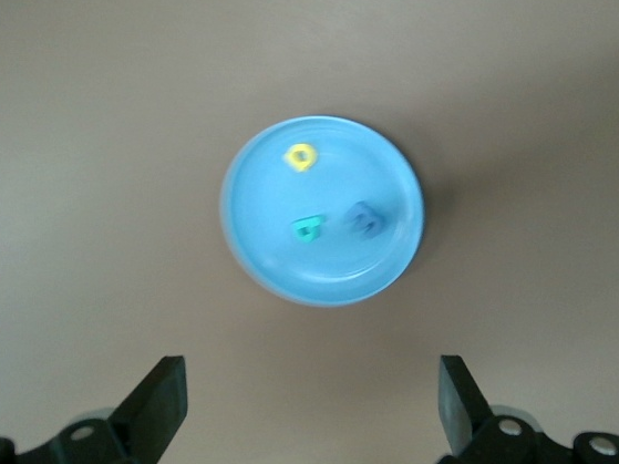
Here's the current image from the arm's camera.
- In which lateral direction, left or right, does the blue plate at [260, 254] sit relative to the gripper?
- Left.
